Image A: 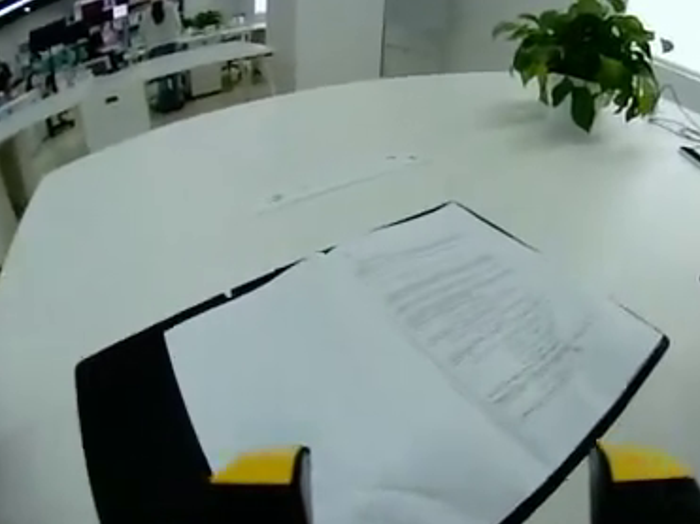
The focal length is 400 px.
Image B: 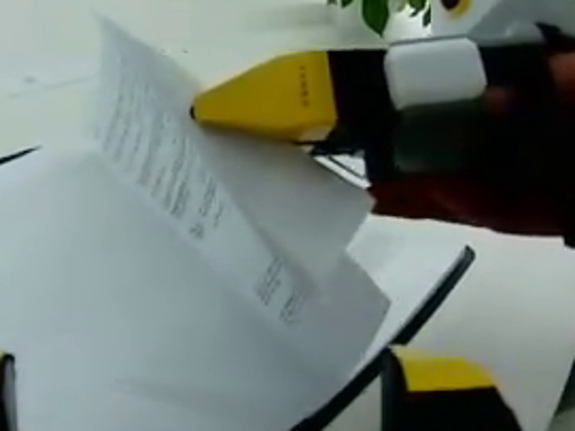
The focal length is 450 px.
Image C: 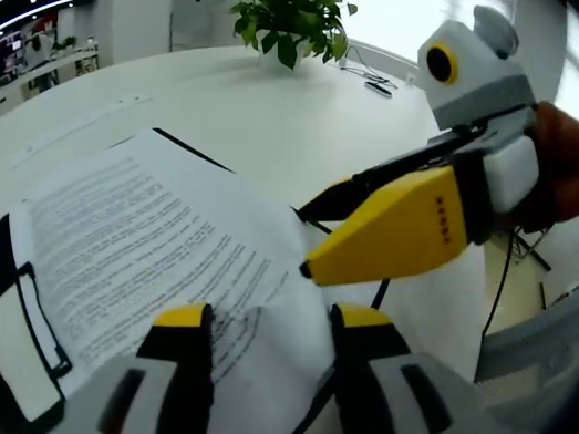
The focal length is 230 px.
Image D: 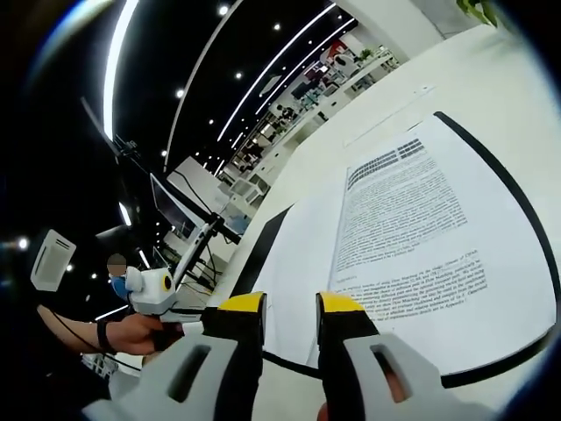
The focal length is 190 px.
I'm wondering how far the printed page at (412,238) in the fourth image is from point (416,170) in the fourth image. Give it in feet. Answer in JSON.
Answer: {"estimate_ft": 0.3}
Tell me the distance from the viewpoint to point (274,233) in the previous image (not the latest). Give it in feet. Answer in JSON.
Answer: {"estimate_ft": 0.6}
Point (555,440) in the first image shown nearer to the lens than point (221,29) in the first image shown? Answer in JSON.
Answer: {"estimate": true}
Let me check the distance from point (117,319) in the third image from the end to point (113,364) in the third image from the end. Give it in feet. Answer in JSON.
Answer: {"estimate_ft": 0.1}
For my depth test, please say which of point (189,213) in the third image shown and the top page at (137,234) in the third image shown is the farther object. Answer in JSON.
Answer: {"estimate": "point (189,213) in the third image shown"}
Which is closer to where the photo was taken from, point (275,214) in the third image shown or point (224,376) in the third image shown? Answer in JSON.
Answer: {"estimate": "point (224,376) in the third image shown"}
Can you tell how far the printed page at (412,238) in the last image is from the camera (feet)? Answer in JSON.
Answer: {"estimate_ft": 0.4}
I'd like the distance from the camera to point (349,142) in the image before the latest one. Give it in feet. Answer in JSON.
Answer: {"estimate_ft": 1.1}
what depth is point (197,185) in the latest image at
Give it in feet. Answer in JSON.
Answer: {"estimate_ft": 14.1}
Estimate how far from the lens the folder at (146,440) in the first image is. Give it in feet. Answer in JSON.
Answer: {"estimate_ft": 0.9}
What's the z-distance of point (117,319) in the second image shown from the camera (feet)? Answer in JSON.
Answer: {"estimate_ft": 0.8}
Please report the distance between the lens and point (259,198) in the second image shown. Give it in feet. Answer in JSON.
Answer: {"estimate_ft": 0.5}
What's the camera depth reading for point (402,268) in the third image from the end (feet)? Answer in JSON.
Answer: {"estimate_ft": 1.0}
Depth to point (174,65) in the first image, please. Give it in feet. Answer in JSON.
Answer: {"estimate_ft": 6.9}
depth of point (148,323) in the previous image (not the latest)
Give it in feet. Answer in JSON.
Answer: {"estimate_ft": 0.3}
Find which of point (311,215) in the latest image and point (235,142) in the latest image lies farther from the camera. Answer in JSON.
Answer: {"estimate": "point (235,142) in the latest image"}
